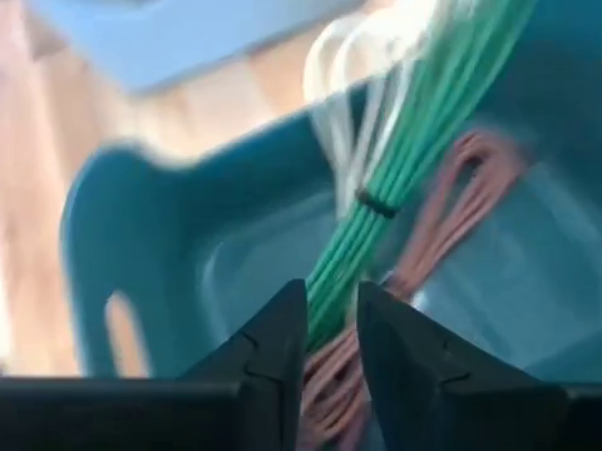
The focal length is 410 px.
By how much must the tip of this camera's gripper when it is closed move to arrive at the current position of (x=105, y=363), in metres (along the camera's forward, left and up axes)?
(0.013, 0.068, -0.023)

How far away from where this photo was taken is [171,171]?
0.534ft

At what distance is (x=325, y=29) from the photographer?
0.804ft

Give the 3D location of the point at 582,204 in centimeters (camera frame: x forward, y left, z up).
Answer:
(17.7, -12.2, 0.9)

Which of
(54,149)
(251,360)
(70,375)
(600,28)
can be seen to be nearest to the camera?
(251,360)

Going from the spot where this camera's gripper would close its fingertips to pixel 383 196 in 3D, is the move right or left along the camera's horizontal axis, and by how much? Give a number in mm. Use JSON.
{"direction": "right", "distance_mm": 20}

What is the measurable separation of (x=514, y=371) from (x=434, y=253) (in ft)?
0.366

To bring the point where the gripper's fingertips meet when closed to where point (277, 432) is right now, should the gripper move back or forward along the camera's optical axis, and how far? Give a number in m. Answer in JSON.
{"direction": "back", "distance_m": 0.052}

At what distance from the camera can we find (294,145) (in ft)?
0.575

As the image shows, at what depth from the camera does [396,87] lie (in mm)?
148

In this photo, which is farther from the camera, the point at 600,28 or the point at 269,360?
the point at 600,28

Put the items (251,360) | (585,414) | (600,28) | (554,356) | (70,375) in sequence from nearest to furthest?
(585,414)
(251,360)
(600,28)
(554,356)
(70,375)

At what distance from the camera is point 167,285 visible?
0.576 ft

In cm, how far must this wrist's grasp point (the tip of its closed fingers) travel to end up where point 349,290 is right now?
4.6

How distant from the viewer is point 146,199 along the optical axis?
16.1cm

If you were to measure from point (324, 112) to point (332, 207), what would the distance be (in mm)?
53

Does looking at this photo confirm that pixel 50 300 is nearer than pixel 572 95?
No

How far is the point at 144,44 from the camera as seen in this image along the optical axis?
21.5cm

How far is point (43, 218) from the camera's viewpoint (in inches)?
9.07

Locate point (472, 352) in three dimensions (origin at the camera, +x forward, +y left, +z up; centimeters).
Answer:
(6.8, -2.8, -2.1)

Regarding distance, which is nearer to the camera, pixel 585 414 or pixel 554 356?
pixel 585 414

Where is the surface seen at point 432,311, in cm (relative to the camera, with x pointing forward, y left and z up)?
(17.8, -5.7, -3.7)

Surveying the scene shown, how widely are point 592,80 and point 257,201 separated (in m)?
0.141

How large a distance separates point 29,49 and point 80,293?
0.808 feet

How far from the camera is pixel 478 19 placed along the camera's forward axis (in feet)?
0.447

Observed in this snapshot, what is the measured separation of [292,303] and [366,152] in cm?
8.4

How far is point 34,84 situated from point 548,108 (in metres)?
0.303
